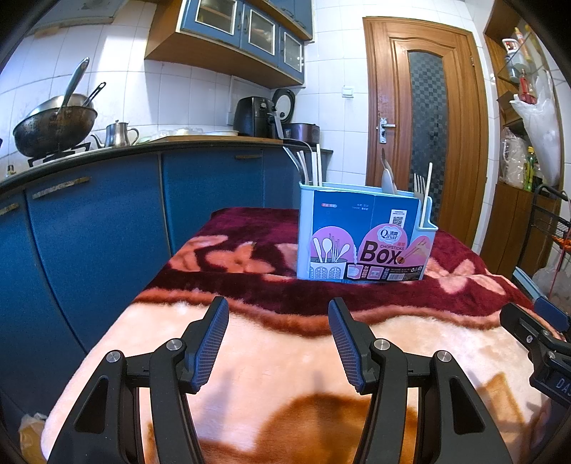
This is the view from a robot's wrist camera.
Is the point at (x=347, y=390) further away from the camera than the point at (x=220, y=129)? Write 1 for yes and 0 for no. 0
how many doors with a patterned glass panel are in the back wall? There is one.
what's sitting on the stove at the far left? A dark wok-style pan
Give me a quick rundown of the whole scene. It's a kitchen with blue cabinets, white tiled walls and a brown wooden door at the back. In front is a surface covered with a fuzzy maroon and cream cloth, with a blue printed utensil box on it. Black gripper fingers show along the bottom and at the right edge.
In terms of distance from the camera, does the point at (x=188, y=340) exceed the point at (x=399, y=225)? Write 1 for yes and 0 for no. 0
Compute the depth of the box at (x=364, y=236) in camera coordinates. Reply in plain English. The depth at the box at (x=364, y=236) is 231 millimetres.
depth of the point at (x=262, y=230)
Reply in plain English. The image puts the point at (x=262, y=230) at a depth of 418 millimetres.
